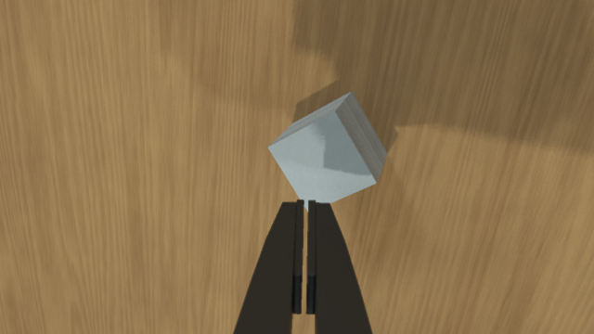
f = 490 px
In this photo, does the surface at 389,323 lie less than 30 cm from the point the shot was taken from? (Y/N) Y.
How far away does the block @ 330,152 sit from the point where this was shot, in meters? 0.150 m.
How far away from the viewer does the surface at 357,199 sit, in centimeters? 18.2 cm.
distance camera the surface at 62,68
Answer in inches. 7.8 in.
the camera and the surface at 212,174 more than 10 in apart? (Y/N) N.
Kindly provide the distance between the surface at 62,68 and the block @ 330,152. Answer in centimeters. 12.3 cm.
